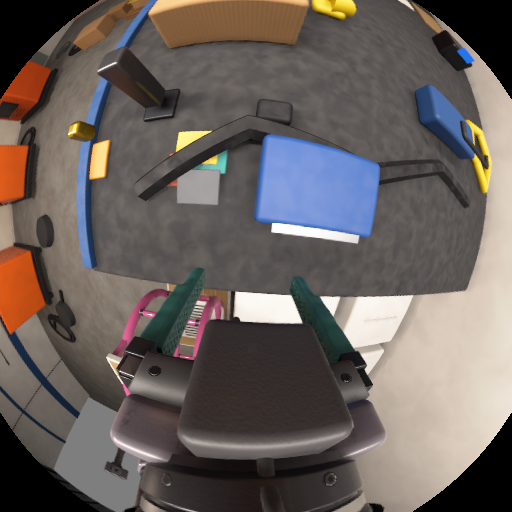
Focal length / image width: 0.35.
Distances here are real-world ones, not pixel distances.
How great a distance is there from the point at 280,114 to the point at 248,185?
17.9cm

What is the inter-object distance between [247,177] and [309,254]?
0.774 ft

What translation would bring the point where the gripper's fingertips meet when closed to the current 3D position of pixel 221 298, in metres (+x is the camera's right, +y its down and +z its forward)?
(-0.245, 0.288, 1.114)

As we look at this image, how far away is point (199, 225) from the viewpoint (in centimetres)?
40.3

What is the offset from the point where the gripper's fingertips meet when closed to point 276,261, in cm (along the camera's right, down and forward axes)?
(5.7, -1.0, 27.1)

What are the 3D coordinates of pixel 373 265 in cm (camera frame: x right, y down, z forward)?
(34.6, 2.8, 45.4)

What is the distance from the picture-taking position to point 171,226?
0.401m

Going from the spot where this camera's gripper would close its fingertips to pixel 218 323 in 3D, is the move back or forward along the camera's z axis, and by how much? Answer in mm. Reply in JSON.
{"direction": "back", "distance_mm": 122}

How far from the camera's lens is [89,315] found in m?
1.562

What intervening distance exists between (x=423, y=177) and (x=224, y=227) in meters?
0.650

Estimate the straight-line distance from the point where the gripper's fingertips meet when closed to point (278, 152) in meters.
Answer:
0.219

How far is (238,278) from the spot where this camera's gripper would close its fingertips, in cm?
28.6

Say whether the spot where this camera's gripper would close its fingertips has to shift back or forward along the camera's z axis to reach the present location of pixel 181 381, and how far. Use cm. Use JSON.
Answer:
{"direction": "back", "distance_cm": 12.3}

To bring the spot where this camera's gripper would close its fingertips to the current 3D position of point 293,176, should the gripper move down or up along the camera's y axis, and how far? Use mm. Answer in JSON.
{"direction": "up", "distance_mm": 155}

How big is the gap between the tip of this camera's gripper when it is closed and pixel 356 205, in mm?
259

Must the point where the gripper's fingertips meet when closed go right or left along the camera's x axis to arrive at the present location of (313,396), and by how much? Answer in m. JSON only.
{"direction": "right", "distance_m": 0.018}

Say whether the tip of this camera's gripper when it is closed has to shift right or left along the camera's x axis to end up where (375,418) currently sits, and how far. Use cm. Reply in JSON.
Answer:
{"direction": "right", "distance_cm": 4.4}

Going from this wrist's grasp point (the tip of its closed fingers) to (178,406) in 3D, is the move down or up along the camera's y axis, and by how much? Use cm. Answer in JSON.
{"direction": "down", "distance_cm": 2.0}

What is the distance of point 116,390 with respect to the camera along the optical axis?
2195mm

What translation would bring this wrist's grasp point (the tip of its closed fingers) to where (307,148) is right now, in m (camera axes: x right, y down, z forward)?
(0.094, -0.205, 0.093)
